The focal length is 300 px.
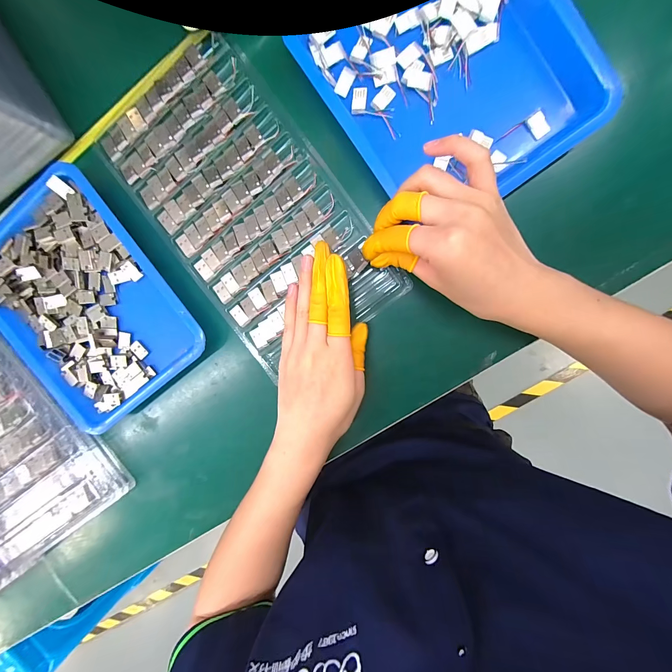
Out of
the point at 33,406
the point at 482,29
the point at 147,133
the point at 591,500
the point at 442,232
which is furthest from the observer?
the point at 33,406

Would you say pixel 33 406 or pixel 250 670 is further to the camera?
pixel 33 406

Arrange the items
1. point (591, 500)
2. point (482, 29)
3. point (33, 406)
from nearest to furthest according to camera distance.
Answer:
point (591, 500) → point (482, 29) → point (33, 406)

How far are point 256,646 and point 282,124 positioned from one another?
408 mm

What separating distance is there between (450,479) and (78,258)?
40.7 centimetres

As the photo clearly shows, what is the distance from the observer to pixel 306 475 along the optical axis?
24.8 centimetres

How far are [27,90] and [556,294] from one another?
454mm

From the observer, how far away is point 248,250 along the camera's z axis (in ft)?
0.91

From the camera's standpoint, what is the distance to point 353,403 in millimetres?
248

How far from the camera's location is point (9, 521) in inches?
13.00

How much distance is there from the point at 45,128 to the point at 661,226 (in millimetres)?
540

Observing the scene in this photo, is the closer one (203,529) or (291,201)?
(291,201)

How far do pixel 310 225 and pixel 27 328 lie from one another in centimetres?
31.4

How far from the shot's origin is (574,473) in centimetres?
79.1

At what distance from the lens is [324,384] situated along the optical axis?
239 mm

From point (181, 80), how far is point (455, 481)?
428 mm

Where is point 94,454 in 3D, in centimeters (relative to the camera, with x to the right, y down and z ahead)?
(-26.9, 13.1, 32.9)

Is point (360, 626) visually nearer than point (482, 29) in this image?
Yes

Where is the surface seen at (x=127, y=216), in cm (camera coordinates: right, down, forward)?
(-19.7, -11.3, 27.9)

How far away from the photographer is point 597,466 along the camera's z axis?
2.462ft

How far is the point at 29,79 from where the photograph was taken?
26.3 centimetres

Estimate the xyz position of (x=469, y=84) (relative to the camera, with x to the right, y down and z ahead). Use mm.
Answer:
(109, -205, 241)

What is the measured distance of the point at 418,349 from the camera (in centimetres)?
28.7
